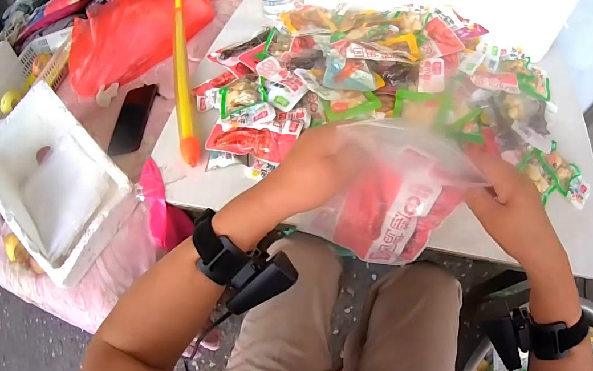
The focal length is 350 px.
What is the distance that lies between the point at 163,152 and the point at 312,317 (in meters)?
0.351

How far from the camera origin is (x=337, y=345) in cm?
82.5

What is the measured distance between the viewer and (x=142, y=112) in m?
0.653

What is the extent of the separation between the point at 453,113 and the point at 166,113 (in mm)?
532

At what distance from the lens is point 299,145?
0.285m

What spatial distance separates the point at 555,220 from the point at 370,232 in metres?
0.344

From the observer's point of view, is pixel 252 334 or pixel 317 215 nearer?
pixel 317 215

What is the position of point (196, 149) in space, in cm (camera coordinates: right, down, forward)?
(-15.5, -5.8, 52.4)

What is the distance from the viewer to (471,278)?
0.877 metres

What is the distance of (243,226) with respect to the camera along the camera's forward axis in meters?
0.278

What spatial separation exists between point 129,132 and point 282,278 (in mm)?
507

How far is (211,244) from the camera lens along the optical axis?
27.5cm

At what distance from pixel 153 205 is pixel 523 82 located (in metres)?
0.712

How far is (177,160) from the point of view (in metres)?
0.536

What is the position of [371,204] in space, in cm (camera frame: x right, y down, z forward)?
(7.1, 1.8, 32.8)

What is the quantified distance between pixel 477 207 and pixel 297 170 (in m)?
0.150

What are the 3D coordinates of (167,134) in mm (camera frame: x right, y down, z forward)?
(-218, -90, 556)

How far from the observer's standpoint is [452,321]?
17.37 inches

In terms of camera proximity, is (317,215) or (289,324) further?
(289,324)

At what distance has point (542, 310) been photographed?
22.9 centimetres
